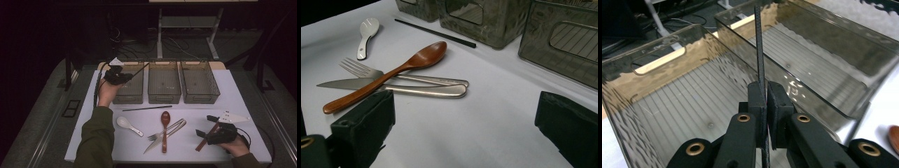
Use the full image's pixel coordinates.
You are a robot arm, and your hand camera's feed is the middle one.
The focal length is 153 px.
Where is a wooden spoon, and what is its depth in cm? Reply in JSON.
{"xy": [399, 70], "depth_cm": 21.3}
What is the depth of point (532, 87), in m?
0.177
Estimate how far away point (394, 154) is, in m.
0.144
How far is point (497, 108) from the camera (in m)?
0.165
